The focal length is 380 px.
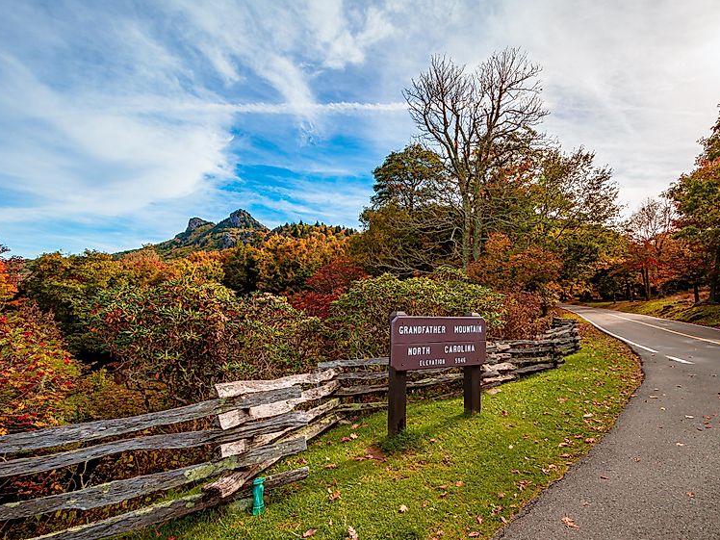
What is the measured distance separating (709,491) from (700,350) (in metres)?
12.0

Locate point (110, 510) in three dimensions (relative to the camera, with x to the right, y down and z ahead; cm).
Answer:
(-335, 323, 525)

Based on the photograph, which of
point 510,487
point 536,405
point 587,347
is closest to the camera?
point 510,487

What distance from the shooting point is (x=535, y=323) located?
527 inches

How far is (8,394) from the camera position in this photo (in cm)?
616

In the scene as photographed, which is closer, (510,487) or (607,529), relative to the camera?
(607,529)

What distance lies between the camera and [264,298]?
7786mm

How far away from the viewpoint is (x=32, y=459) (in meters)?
3.58

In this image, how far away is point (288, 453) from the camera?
463 cm

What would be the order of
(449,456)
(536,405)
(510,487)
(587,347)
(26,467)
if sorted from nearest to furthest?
(26,467)
(510,487)
(449,456)
(536,405)
(587,347)

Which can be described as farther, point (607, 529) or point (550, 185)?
point (550, 185)

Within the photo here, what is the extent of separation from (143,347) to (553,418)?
23.2 ft

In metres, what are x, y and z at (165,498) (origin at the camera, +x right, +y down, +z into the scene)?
(-2.56, 3.01, 5.13)

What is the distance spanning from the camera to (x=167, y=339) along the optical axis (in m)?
6.32

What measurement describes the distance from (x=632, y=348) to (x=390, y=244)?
38.2 ft

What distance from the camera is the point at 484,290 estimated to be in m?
10.0

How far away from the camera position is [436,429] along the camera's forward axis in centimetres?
615

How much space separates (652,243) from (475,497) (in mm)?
44943

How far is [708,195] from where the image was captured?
58.5 ft

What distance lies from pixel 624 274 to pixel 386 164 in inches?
1359

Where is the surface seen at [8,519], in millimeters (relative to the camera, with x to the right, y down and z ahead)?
(-3147, 2233, 3524)

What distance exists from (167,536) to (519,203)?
1846 centimetres

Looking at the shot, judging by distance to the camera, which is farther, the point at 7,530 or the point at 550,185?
the point at 550,185
